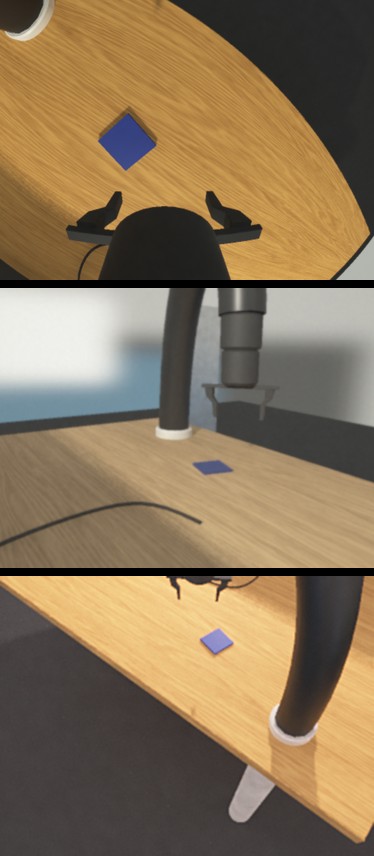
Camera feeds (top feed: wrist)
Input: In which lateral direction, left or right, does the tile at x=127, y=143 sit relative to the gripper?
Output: Left.
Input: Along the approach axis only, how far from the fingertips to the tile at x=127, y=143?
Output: Roughly 95 mm.
